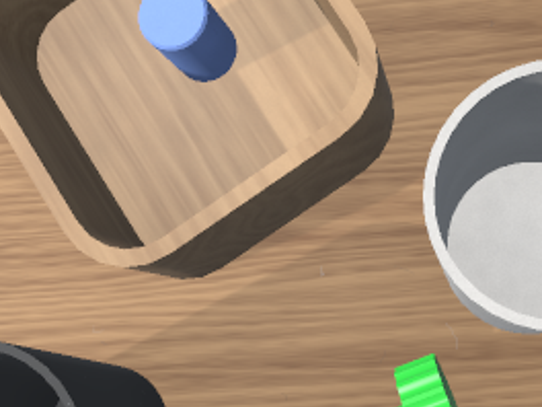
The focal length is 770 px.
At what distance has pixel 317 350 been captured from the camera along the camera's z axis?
32.2cm

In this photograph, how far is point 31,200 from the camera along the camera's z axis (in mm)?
367

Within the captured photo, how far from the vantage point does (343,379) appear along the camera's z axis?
0.317 metres

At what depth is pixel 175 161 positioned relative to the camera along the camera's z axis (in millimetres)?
349

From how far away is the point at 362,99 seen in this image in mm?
276

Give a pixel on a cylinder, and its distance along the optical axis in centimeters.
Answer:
(187,29), 31.4 centimeters

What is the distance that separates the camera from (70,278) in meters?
0.356

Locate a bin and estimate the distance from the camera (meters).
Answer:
(128, 103), 0.360 meters
